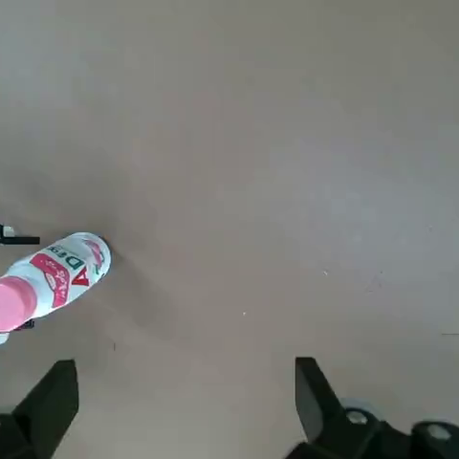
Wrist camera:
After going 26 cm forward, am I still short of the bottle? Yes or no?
no
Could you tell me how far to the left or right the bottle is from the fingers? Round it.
left 12 cm
